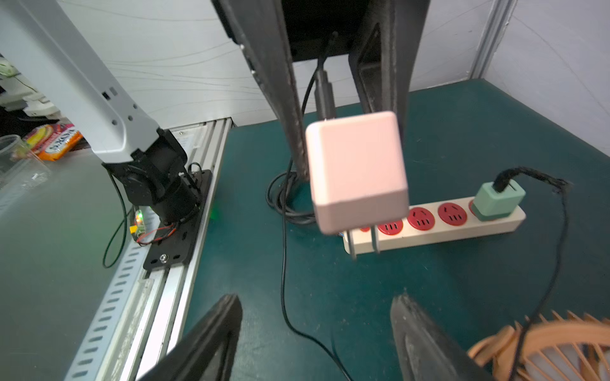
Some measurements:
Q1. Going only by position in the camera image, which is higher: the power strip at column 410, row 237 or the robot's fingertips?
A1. The power strip at column 410, row 237

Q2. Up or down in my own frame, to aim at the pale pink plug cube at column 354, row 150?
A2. Up

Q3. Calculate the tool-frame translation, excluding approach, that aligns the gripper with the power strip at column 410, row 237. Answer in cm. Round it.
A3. Right: 14 cm, down: 11 cm

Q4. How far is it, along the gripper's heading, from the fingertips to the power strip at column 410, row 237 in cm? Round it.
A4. About 18 cm

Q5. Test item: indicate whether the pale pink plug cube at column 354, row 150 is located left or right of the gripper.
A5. Right

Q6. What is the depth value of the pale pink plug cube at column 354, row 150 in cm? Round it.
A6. About 8 cm

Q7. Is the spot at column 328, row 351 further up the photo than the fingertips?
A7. No

